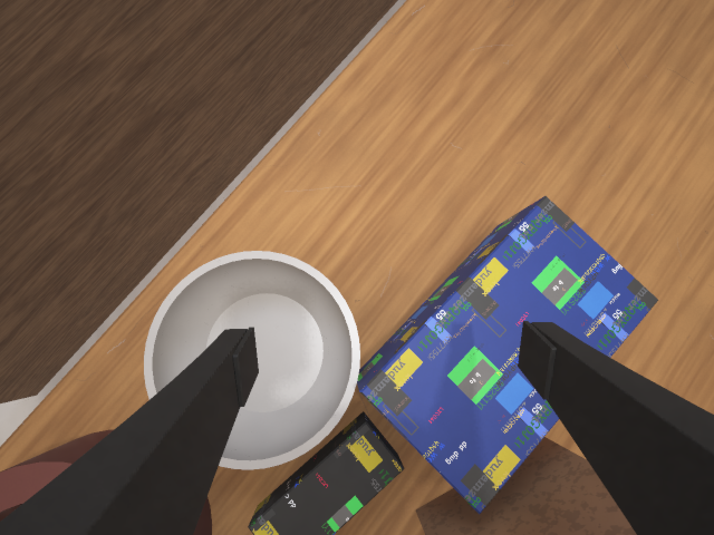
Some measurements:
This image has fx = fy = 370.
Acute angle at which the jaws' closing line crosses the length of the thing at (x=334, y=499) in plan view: 39°
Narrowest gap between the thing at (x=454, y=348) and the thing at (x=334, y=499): 0.4 inches
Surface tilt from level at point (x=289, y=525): 0°
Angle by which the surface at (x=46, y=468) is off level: 1°
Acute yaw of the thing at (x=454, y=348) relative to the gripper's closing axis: 44°
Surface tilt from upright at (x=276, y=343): 90°
